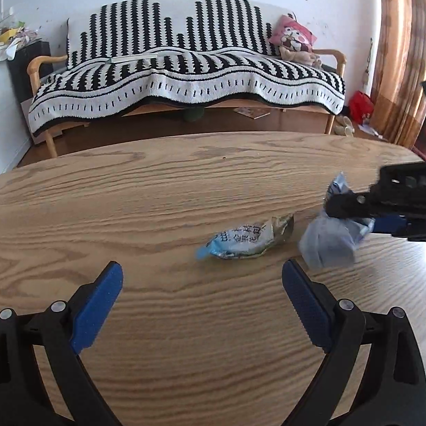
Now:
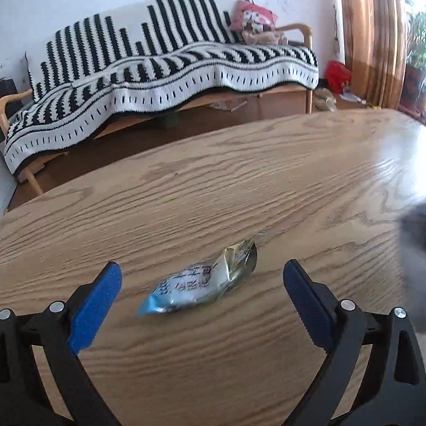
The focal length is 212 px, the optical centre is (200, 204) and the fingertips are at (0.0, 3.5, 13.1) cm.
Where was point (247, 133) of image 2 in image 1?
[281, 139]
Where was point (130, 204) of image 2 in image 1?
[180, 173]
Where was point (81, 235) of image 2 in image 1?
[124, 191]
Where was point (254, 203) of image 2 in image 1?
[287, 193]
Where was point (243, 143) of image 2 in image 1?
[278, 146]
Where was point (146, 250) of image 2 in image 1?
[198, 211]
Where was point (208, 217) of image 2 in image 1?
[251, 195]
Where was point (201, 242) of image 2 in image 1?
[245, 213]
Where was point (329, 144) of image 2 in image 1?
[347, 163]
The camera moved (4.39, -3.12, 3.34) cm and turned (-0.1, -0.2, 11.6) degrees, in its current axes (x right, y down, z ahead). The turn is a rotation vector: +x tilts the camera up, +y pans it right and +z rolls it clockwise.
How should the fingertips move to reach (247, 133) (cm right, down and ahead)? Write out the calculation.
Same point in image 1: (281, 139)
Lens distortion: too large to triangulate
Depth by eye ≈ 27.2 cm
Right of the camera ≈ 6.5 cm
Down from the camera ≈ -9.7 cm
Offset = (right, down, depth) - fingertips = (6.5, -9.7, 27.2) - (0.0, 3.5, 13.1) = (6.5, -13.2, 14.1) cm
Between the fingers? no
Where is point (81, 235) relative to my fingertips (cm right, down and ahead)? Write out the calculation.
Same point in image 1: (124, 191)
Lens distortion: too large to triangulate
Depth by eye ≈ 18.7 cm
Right of the camera ≈ -12.0 cm
Down from the camera ≈ 3.0 cm
Offset = (right, down, depth) - fingertips = (-12.0, 3.0, 18.7) - (0.0, 3.5, 13.1) = (-12.0, -0.5, 5.6) cm
Between the fingers? no
